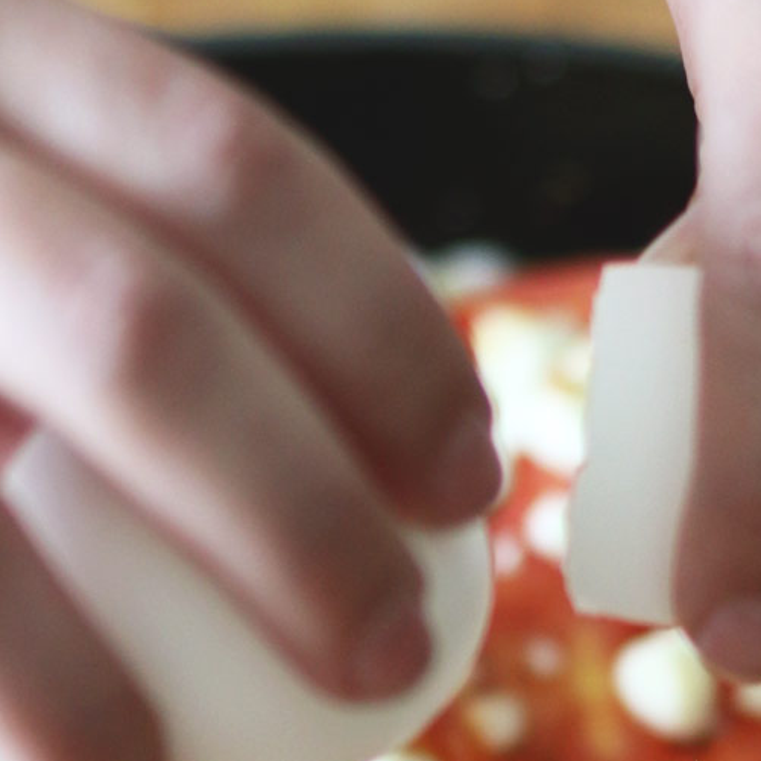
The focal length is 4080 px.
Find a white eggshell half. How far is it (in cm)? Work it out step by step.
Location: (222, 644)
Endpoints: (3, 497), (419, 726)
Apparent size = √((419 − 3)² + (726 − 497)²) = 475 px
True size ≈ 4.4 cm
Depth = focal length × true size / apparent size = 4080 × 4.4 / 475 = 37.8 cm
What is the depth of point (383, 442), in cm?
37.0
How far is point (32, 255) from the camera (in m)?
0.352
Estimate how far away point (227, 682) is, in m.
0.377
